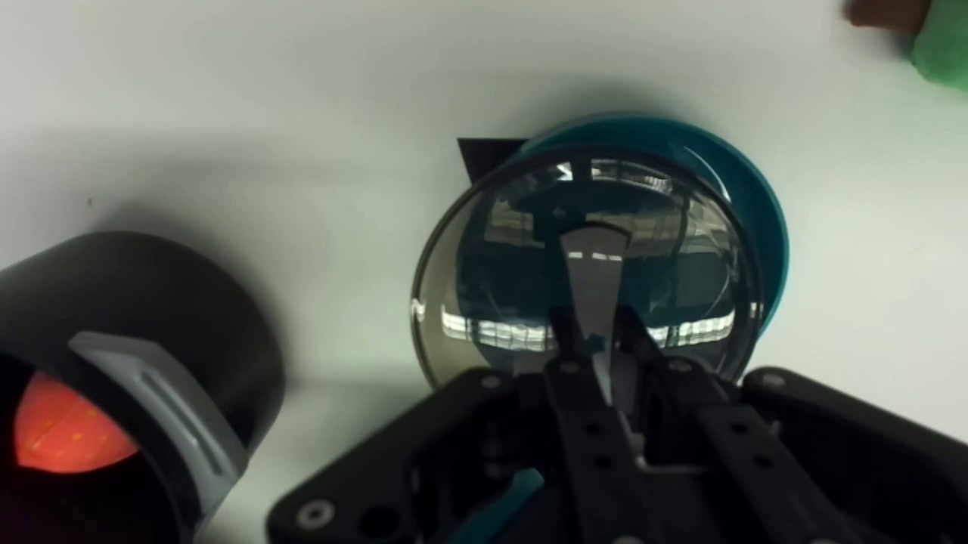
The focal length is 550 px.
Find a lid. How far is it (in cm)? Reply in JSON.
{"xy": [620, 220], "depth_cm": 17.8}
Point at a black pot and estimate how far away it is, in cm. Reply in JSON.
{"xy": [129, 319], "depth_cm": 16.7}
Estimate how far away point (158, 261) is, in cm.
20.0
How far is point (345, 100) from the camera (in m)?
0.19
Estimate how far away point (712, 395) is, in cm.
11.3
